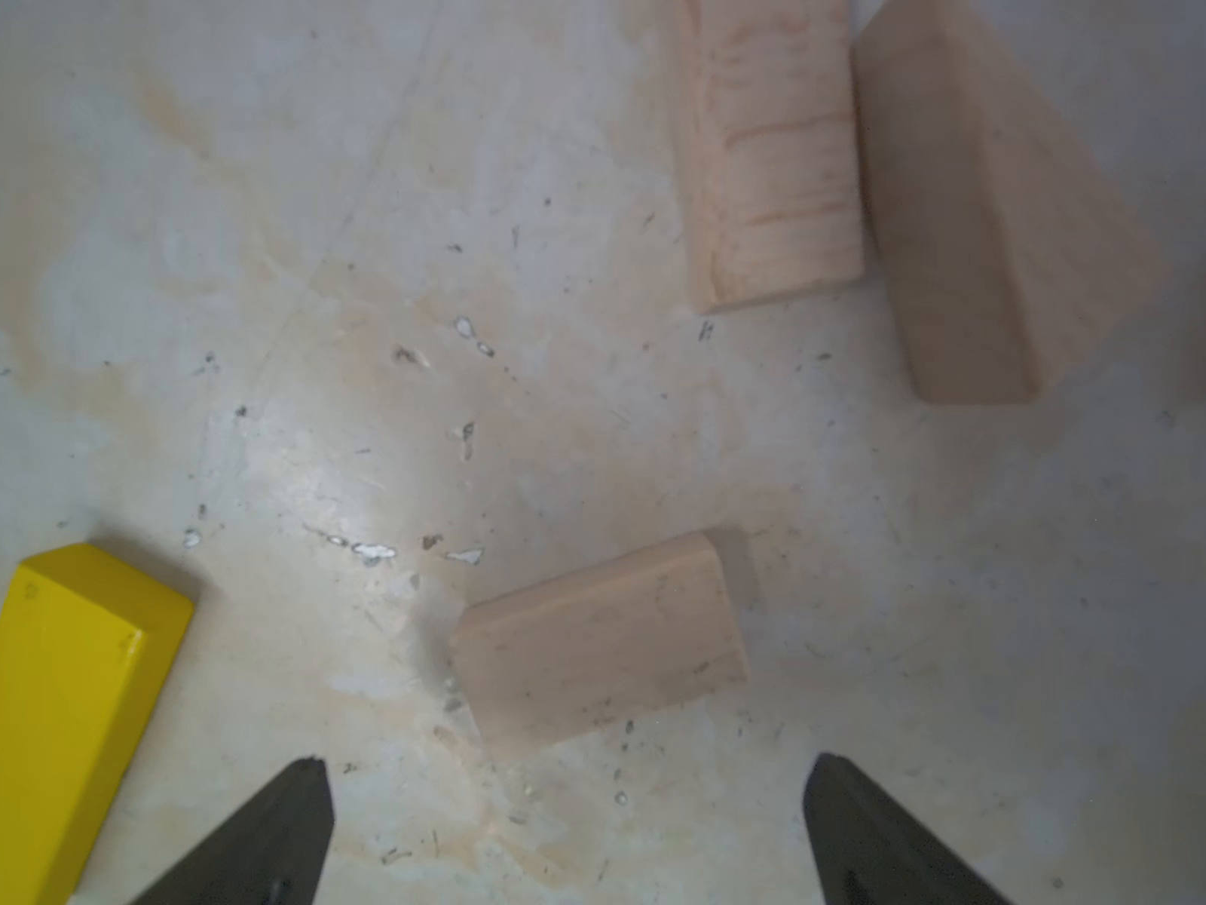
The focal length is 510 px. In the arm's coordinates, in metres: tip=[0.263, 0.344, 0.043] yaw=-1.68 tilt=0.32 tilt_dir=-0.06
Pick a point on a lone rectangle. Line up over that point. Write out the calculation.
Lone rectangle: pixel (599, 642)
Going straight down, the gripper lands at: (578, 712)
Error right in the image ≈ 0.004 m
Error up in the image ≈ 0.016 m
Image right, in the arm's axes = (cos(yaw), sin(yaw)) = (cos(-1.68), sin(-1.68)) = (-0.109, -0.994)
Image up, in the arm's axes = (-sin(yaw), cos(yaw)) = (0.994, -0.109)
Move = error right × image right + error up × image up = 0.004 × (-0.109, -0.994) + 0.016 × (0.994, -0.109) = (0.015, -0.006) m
New position = tip + move = (0.263, 0.344) + (0.015, -0.006) = (0.278, 0.338) m
Length of the move = √(0.015² + (-0.006)²) = 0.016 m
Lined up before moving (within 0.02 m)? 0.016 < 0.02, so yes
